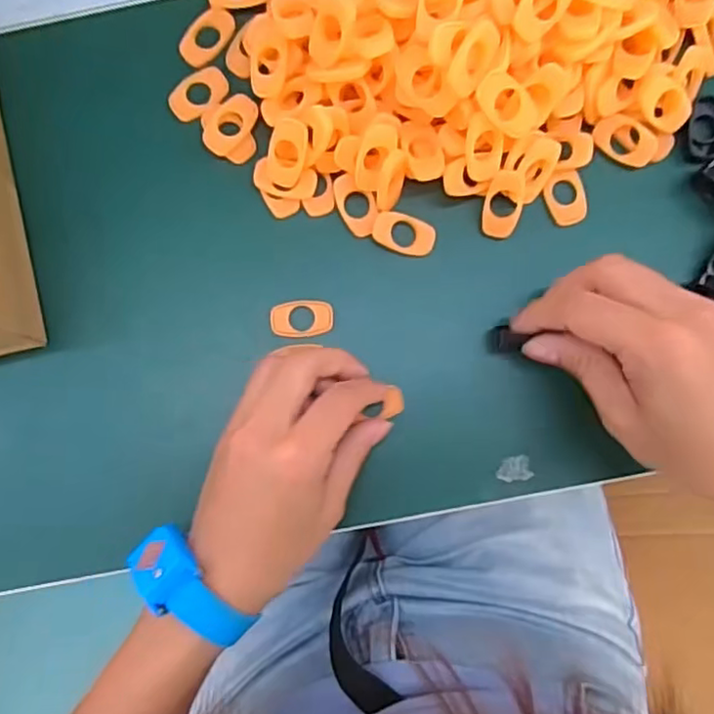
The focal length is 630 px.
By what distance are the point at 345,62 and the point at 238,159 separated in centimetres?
7.4

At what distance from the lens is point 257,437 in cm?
26.9

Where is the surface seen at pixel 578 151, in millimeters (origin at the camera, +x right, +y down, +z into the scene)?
(112, -103, 345)

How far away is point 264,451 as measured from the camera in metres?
0.265

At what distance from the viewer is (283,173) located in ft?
1.098

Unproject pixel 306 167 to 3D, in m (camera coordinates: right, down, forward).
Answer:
(-0.027, -0.096, 0.333)

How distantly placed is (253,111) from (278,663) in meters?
0.348

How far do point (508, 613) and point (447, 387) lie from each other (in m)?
0.190

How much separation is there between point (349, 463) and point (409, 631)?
162 mm

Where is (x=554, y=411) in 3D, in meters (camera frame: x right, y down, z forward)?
(0.104, 0.030, 0.343)

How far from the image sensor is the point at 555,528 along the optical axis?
1.535 ft

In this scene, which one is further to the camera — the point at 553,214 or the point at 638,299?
the point at 553,214

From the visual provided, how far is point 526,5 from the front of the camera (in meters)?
0.305

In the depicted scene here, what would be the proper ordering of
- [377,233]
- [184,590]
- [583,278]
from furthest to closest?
[377,233] > [583,278] > [184,590]

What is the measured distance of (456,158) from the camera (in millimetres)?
329

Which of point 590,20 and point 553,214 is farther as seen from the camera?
point 553,214

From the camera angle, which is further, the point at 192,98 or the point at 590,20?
the point at 192,98

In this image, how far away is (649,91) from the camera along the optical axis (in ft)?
1.109

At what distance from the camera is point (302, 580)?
0.452 m

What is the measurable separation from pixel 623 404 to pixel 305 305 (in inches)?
6.34

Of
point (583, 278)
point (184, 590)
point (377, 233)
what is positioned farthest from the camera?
point (377, 233)

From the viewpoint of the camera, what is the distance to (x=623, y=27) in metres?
0.321

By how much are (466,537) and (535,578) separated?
0.181 feet
